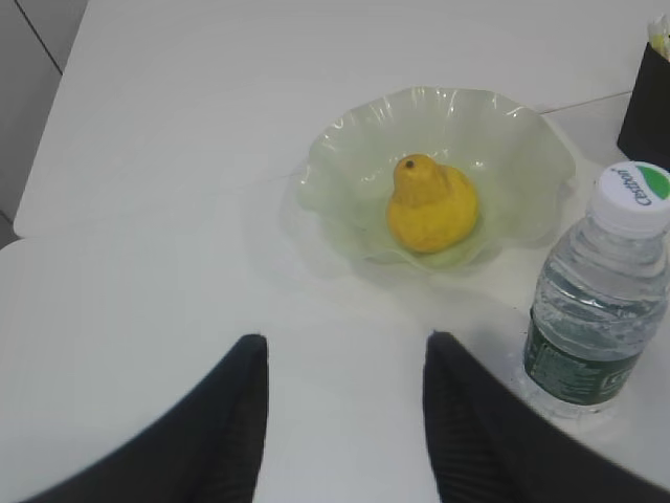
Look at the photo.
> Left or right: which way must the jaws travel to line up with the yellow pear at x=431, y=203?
right
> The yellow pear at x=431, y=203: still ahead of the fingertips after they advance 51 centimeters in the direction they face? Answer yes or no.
no
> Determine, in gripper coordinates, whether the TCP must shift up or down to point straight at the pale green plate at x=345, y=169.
down
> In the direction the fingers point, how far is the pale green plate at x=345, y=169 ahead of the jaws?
14.6 inches
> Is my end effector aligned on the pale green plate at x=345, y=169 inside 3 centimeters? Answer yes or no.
no
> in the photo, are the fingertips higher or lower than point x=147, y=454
higher
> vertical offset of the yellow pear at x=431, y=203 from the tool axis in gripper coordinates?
down by 1.8 inches
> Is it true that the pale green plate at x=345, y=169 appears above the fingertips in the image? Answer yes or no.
yes
